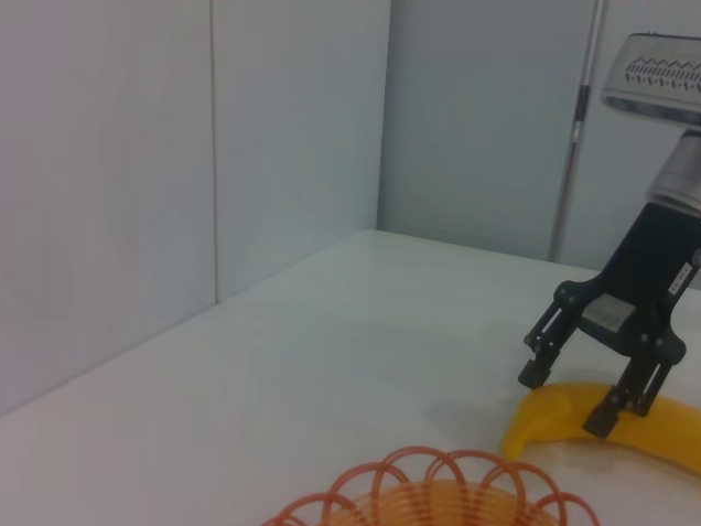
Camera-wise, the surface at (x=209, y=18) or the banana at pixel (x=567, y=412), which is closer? the banana at pixel (x=567, y=412)
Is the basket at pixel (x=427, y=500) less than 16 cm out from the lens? no
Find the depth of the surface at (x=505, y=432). 46.4 cm
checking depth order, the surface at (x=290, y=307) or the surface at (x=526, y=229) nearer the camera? the surface at (x=290, y=307)
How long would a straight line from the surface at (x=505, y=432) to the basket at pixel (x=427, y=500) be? 14.9 cm
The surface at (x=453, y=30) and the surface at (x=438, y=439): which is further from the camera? the surface at (x=453, y=30)
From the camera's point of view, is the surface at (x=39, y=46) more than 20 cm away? yes
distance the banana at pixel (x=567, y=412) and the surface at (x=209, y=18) 40.4 cm
